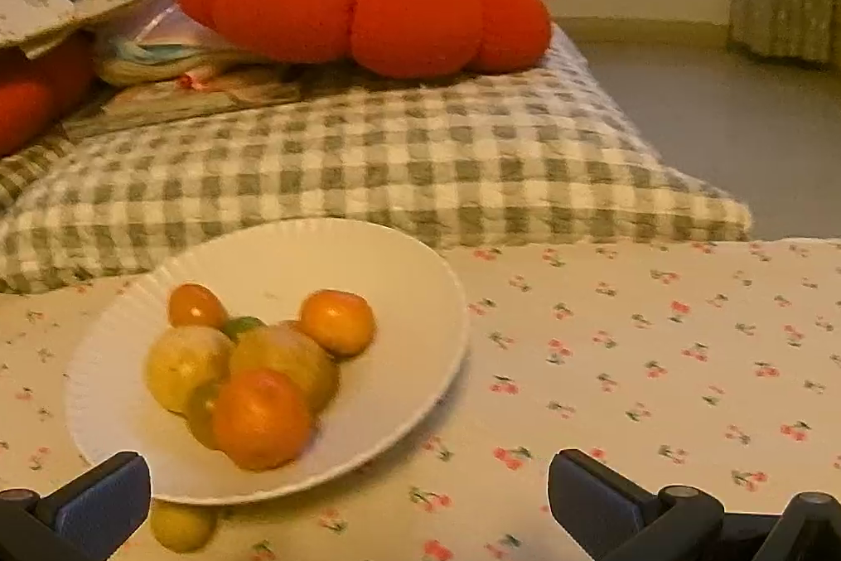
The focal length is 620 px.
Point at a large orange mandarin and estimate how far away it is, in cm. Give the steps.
Location: (263, 421)
Opposite edges: (248, 371), (274, 468)
Span in the image = √((274 - 248)² + (468 - 371)²) = 100 px
Physical span ≈ 4.1 cm
Depth = focal length × physical span / span in the image = 620 × 4.1 / 100 = 25.4 cm
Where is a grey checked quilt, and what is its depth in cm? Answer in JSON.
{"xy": [530, 155], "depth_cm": 40.0}
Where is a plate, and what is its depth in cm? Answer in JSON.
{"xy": [263, 271], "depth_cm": 38.0}
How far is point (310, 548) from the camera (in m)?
0.254
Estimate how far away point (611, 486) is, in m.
0.105
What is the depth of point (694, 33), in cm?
189.5
